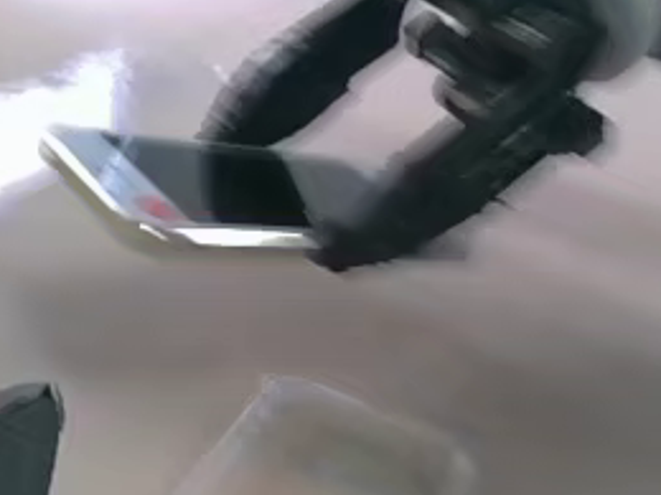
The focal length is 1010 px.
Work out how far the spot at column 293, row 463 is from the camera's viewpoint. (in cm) About 25.2 centimeters
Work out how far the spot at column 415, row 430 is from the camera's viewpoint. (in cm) About 27.3 centimeters
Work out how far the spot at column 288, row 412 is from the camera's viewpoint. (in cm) About 27.0 centimeters
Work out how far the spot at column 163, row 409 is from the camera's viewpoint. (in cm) About 26.1 centimeters
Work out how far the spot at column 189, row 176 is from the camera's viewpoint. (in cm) About 27.0 centimeters
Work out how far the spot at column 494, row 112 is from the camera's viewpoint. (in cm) About 26.4 centimeters
